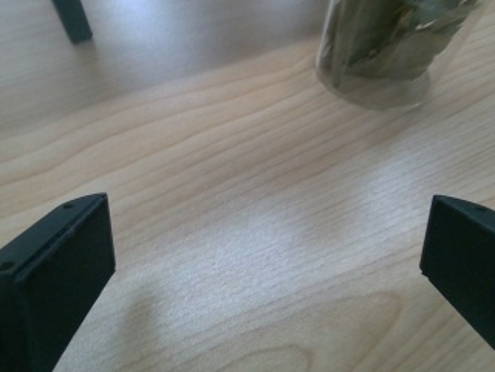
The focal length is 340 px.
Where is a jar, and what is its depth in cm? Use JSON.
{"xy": [392, 39], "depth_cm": 14.5}
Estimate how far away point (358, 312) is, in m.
0.113
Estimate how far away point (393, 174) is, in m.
0.146
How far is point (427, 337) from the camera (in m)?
0.109
